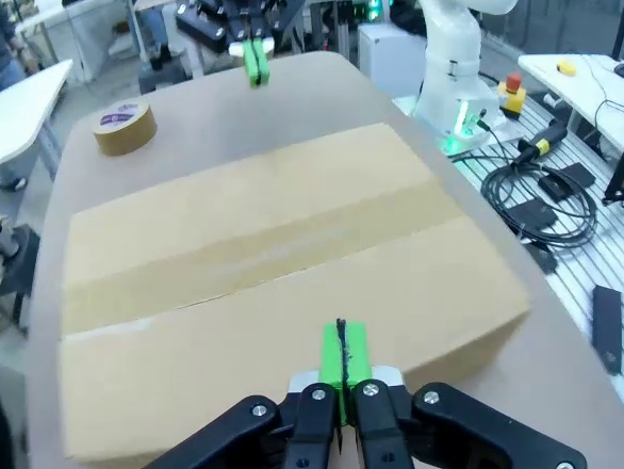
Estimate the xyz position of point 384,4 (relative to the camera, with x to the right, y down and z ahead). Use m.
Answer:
(0.448, -1.394, 2.032)

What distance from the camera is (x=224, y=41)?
0.993ft

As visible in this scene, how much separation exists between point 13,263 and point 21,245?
8.4 centimetres

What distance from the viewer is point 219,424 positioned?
3.61 inches

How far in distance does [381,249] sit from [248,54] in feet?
0.644

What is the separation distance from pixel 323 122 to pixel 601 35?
2.926 metres

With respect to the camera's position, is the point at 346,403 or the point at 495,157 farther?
the point at 495,157

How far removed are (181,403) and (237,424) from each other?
0.158 metres

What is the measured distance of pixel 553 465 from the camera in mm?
63

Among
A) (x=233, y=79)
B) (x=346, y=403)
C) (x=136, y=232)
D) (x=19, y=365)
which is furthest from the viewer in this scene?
(x=19, y=365)

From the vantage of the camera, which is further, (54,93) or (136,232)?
(54,93)

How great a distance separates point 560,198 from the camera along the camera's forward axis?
64.2 cm

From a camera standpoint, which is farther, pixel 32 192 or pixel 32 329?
pixel 32 192

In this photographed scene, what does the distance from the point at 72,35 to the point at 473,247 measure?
3622 mm

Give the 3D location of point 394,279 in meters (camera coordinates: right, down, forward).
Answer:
(0.060, 0.033, 0.274)

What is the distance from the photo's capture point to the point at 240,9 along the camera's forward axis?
0.999 feet

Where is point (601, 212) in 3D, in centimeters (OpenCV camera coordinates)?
(57.7, -4.3, 61.7)

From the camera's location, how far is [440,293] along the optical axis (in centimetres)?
26.4

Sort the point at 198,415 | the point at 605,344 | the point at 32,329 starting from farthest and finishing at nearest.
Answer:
the point at 605,344 > the point at 32,329 > the point at 198,415

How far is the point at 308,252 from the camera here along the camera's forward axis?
293 mm

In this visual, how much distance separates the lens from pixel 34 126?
0.761 m

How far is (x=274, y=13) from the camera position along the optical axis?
0.321 m

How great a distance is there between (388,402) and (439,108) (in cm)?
75.1
